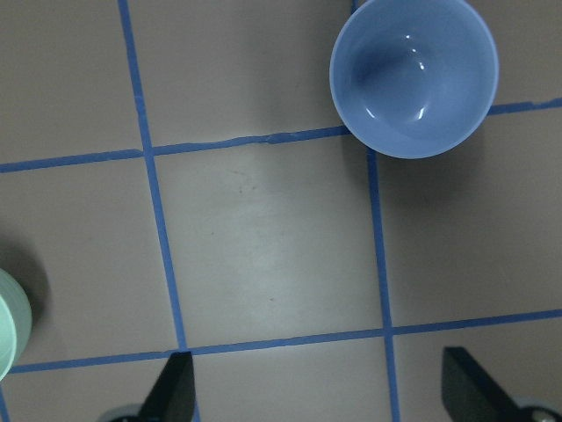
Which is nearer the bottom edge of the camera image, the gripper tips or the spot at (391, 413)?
The spot at (391, 413) is nearer the bottom of the camera image than the gripper tips.
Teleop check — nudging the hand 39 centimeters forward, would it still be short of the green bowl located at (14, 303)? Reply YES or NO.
NO
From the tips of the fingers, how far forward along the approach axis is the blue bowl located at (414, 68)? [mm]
It's 280 millimeters.
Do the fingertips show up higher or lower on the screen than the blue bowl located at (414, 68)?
The fingertips are lower in the picture.
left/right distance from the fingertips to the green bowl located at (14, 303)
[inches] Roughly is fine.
Roughly 11 inches left.
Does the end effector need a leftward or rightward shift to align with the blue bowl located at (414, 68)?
Right, that's it.
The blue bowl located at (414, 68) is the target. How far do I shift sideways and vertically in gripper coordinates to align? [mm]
Move 120 millimeters right and 175 millimeters up.
